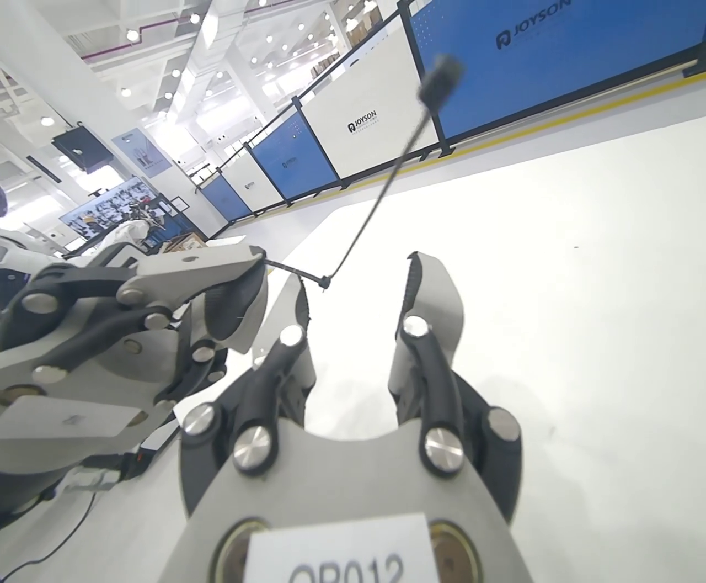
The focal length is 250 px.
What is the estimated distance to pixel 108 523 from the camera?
3.851 feet

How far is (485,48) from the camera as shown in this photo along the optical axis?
1404 mm

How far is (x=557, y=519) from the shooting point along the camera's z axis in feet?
0.444

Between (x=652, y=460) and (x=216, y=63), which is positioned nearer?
(x=652, y=460)

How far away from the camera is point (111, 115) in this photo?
2731 millimetres

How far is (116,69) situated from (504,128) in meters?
4.891

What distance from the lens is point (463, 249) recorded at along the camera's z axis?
0.325m

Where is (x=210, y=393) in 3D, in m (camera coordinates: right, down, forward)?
(-0.237, 0.176, 0.360)

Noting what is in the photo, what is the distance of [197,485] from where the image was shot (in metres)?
0.057

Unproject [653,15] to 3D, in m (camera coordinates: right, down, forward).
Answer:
(1.256, -1.149, 1.069)

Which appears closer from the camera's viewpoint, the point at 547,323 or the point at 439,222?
the point at 547,323

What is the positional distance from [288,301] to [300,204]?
336.9 centimetres

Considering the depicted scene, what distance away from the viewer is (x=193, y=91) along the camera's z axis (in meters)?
4.103

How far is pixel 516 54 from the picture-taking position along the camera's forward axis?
4.495 ft

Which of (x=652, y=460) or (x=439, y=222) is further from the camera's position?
(x=439, y=222)

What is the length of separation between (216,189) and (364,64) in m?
3.168

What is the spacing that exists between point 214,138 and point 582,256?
5.752 m

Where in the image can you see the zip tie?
(371,215)
